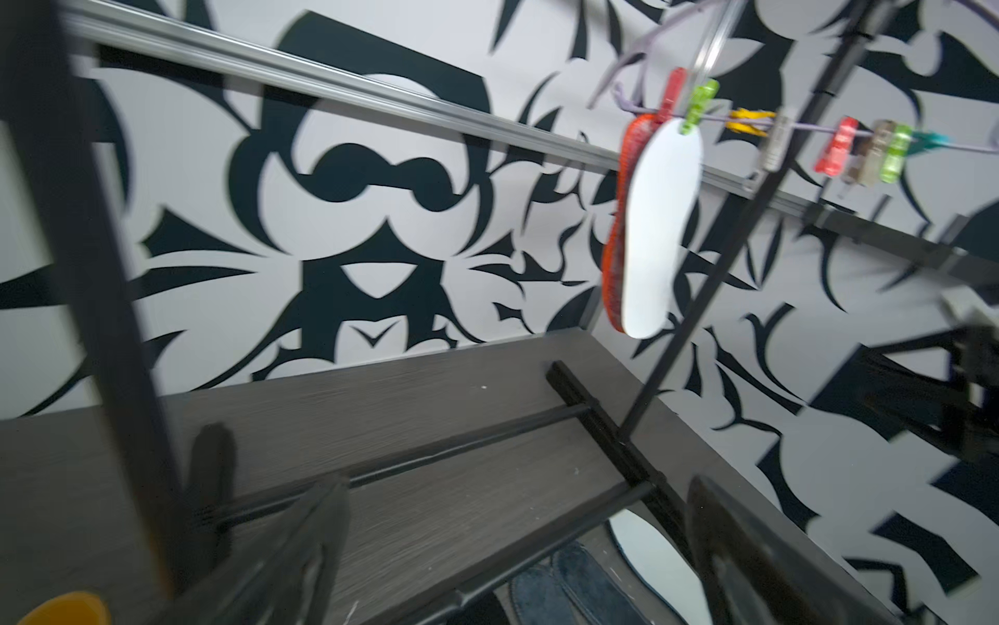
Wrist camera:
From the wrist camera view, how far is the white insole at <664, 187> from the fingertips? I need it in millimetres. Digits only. 351
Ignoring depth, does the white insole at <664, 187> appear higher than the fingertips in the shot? yes
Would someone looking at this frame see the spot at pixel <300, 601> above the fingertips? no
